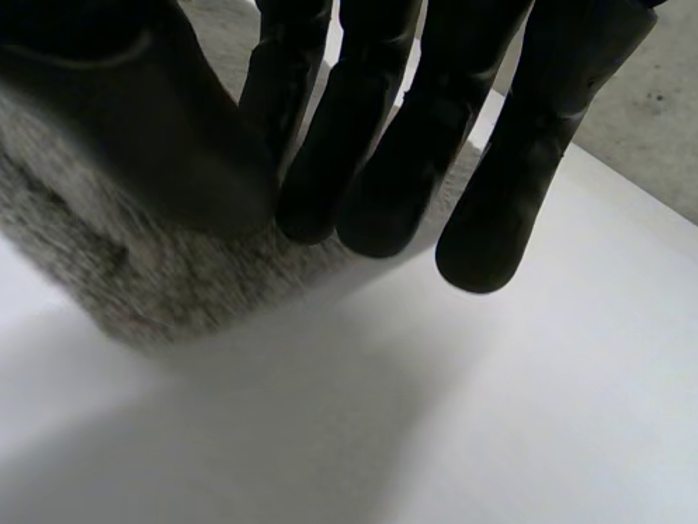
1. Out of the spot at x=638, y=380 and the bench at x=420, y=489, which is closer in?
The bench at x=420, y=489, by the look of it.
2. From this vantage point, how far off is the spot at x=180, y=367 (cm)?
13.0 cm or so.
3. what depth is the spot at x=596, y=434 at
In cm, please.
19.4 cm.
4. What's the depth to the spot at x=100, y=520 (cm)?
I'd say 9.6 cm.
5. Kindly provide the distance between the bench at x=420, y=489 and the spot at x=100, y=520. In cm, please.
~7.8 cm
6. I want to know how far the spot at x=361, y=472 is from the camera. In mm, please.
That's 134 mm.
